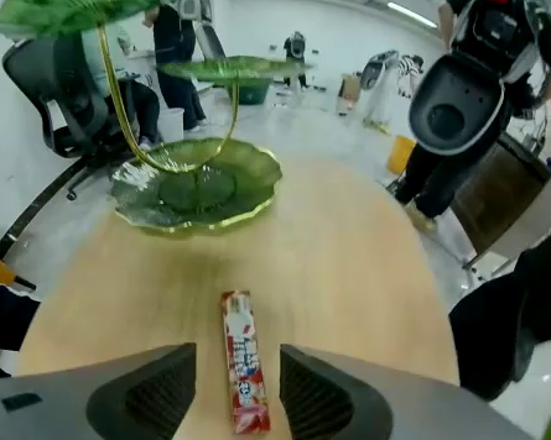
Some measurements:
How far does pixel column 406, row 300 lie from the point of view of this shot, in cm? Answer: about 19.7 cm
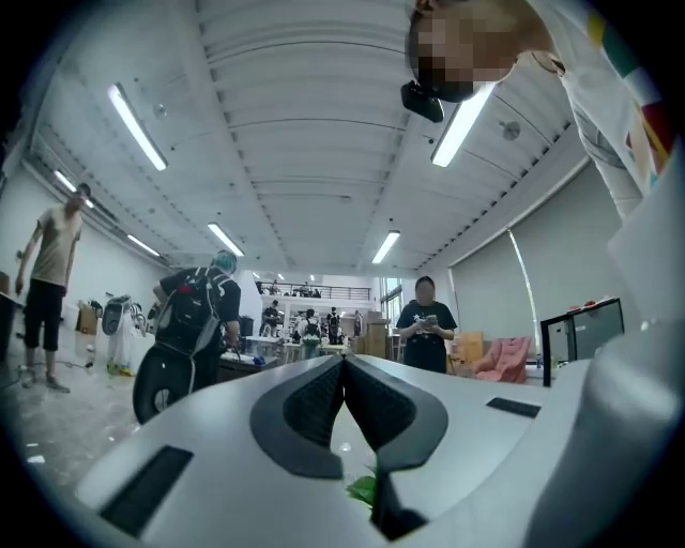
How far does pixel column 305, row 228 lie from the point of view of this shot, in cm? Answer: about 297.4 cm
